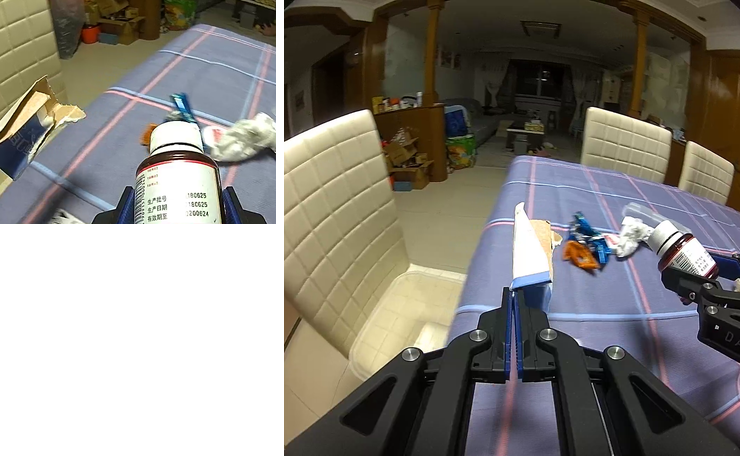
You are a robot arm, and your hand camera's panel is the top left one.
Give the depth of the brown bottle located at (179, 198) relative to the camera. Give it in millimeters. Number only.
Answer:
89
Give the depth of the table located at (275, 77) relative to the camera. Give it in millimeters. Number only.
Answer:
399
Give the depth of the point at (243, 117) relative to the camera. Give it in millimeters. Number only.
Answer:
309
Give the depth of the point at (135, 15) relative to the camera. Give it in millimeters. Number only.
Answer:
2248
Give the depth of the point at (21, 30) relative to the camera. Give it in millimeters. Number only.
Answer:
518
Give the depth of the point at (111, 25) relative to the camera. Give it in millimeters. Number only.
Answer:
2286
